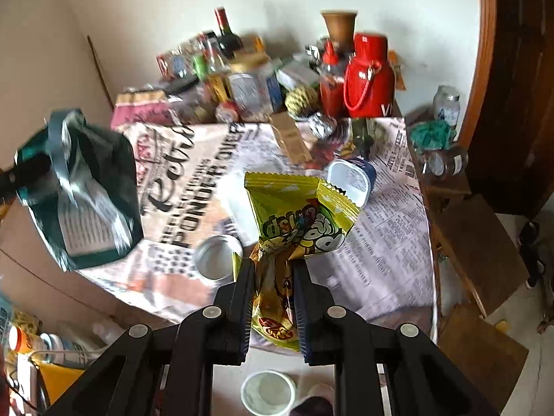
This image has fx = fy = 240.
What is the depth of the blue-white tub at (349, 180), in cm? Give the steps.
True span ≈ 7.0 cm
Edges: (334, 160), (371, 191)
Span in the image = √((371 - 334)² + (191 - 160)²) = 48 px
Depth = focal length · true span / span in the image = 240 · 7.0 / 48 = 35.0 cm
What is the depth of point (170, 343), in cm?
6.4
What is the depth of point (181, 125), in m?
0.546
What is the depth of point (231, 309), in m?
0.080
